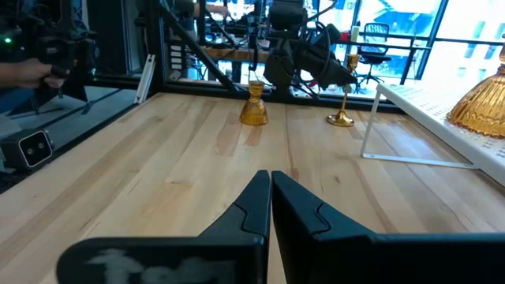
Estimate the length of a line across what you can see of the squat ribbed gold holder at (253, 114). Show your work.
Actual size ≈ 9.7 cm
Edge pixels: (254, 81), (254, 125)
Size in the image = 125 − 81 = 44 px
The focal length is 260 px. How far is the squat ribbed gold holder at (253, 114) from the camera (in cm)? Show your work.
Depth = focal length × actual size ÷ size in the image = 260 × 9.7 ÷ 44 = 57.3 cm
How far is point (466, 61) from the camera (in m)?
3.19
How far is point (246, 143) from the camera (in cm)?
49.6
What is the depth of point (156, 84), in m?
0.74
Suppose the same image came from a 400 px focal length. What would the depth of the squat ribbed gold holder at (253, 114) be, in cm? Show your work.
Depth = focal length × actual size ÷ size in the image = 400 × 9.7 ÷ 44 = 88.2 cm
